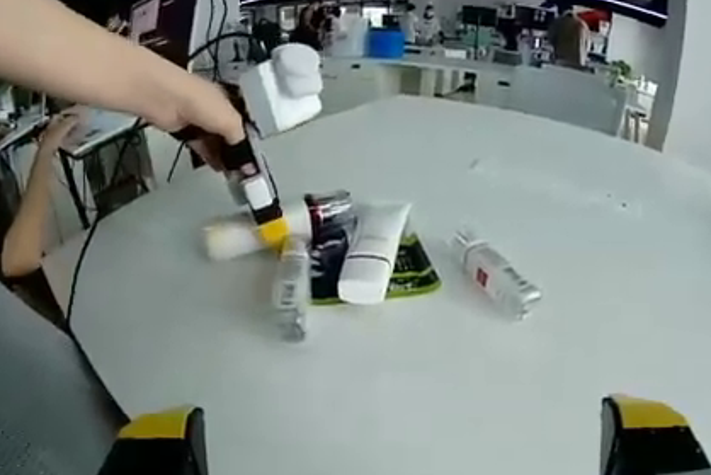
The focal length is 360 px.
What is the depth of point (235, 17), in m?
3.574
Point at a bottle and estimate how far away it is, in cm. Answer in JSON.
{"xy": [490, 271], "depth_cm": 31.0}
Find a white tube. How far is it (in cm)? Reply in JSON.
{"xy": [373, 251], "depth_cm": 31.6}
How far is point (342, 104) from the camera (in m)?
2.777
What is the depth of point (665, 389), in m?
0.220
